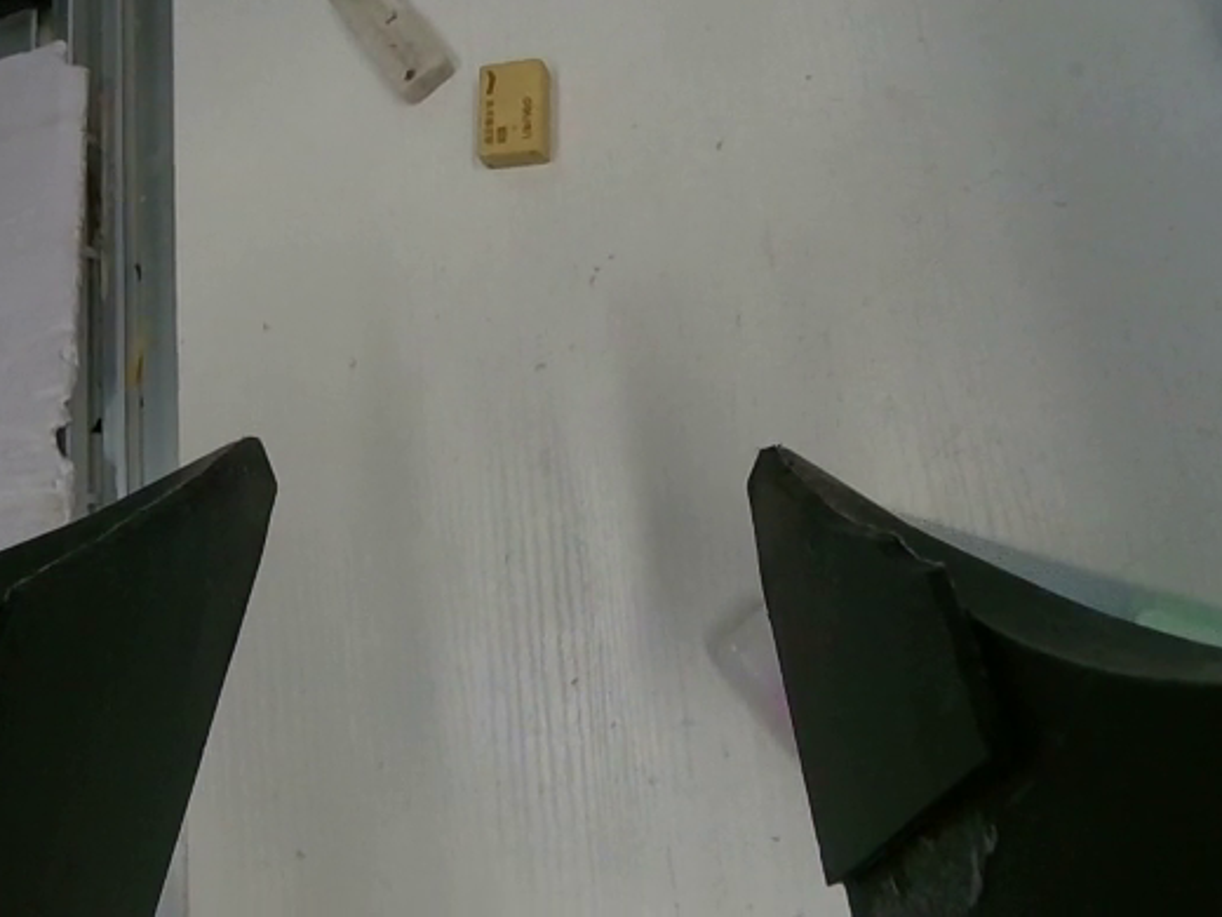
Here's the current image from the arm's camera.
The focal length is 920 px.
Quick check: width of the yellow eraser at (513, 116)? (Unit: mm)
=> Something like 24 mm.
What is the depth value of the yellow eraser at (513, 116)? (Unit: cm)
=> The yellow eraser at (513, 116) sits about 29.8 cm away.
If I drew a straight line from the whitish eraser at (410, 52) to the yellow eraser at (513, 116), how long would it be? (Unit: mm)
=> Around 49 mm.
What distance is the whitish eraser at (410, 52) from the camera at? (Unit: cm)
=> Looks like 31.7 cm.
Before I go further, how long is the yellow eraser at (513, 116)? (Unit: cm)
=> I'd guess 3.5 cm.
